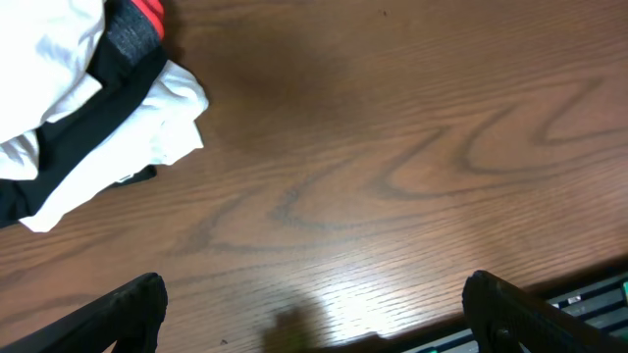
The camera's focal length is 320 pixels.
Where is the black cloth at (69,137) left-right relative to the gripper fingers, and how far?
19.9 centimeters left
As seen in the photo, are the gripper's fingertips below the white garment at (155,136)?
yes
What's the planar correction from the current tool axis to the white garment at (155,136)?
15.4 centimeters left, then 2.8 centimeters down
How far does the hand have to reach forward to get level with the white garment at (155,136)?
approximately 22.0 centimeters
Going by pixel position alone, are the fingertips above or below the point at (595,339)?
above
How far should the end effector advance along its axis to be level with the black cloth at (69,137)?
approximately 17.2 centimeters
